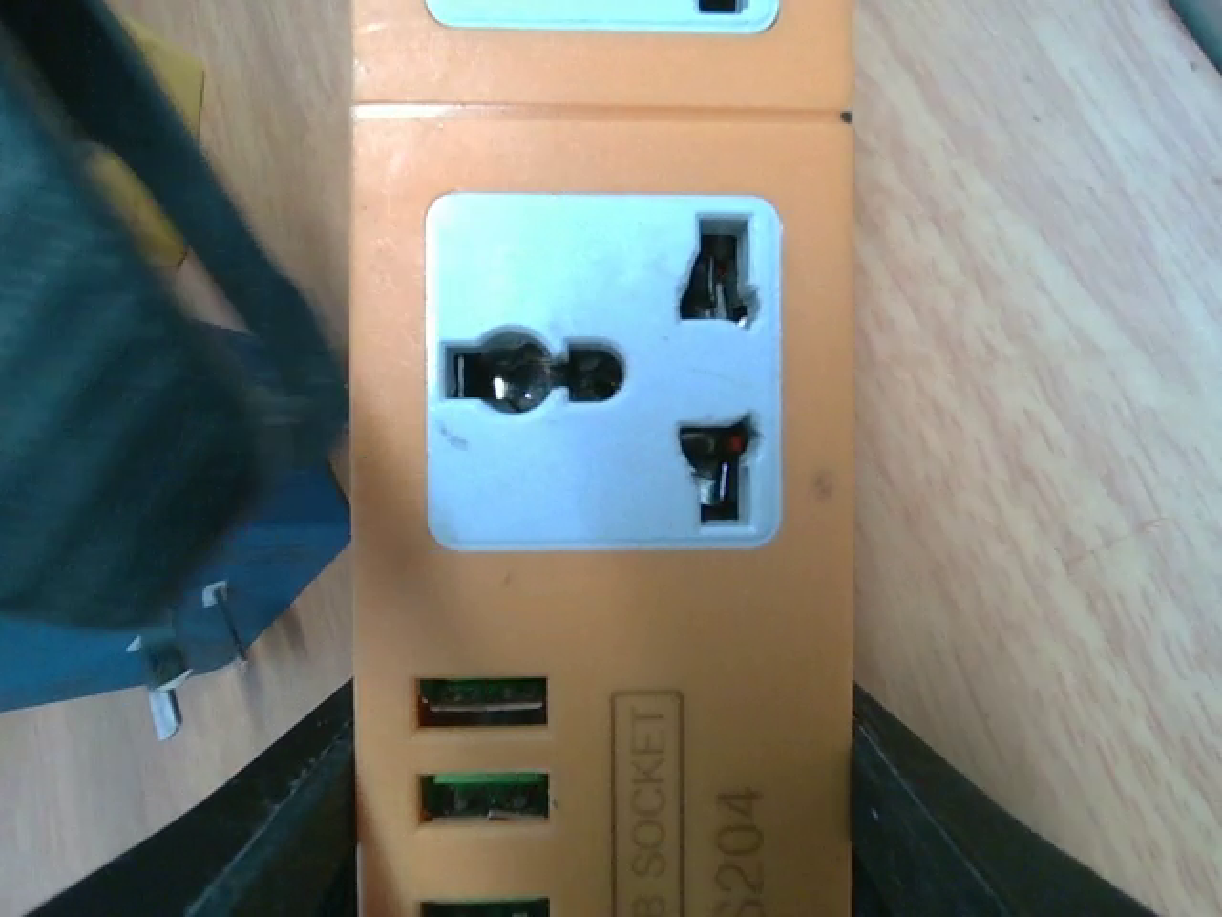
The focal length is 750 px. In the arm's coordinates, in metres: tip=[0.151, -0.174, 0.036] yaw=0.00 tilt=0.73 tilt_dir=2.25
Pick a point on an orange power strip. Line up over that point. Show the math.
Orange power strip: pixel (602, 621)
Going straight down, the gripper lands at: (609, 717)
Gap right in the image ≈ 0.011 m
Gap up in the image ≈ 0.015 m
Image right, in the arm's axes = (cos(yaw), sin(yaw)) = (cos(0.00), sin(0.00)) = (1.000, 0.000)
Image up, in the arm's axes = (-sin(yaw), cos(yaw)) = (0.000, 1.000)
Move = gap right × image right + gap up × image up = 0.011 × (1.000, 0.000) + 0.015 × (0.000, 1.000) = (0.011, 0.015) m
New position = tip + move = (0.151, -0.174) + (0.011, 0.015) = (0.162, -0.159) m
Distance to move = √(0.011² + 0.015²) = 0.019 m
Lined up before moving (within 0.02 m)? 0.019 < 0.02, so yes
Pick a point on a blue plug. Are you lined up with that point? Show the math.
Blue plug: pixel (230, 574)
Going straight down, the gripper lands at: (609, 717)
Gap right in the image ≈ -0.090 m
Gap up in the image ≈ 0.014 m
Image right, in the arm's axes = (cos(yaw), sin(yaw)) = (cos(0.00), sin(0.00)) = (1.000, 0.000)
Image up, in the arm's axes = (-sin(yaw), cos(yaw)) = (0.000, 1.000)
Move = gap right × image right + gap up × image up = -0.090 × (1.000, 0.000) + 0.014 × (0.000, 1.000) = (-0.090, 0.014) m
New position = tip + move = (0.151, -0.174) + (-0.090, 0.014) = (0.061, -0.160) m
Distance to move = √((-0.090)² + 0.014²) = 0.091 m
Lined up (within 0.02 m)? 0.091 ≥ 0.02, so no
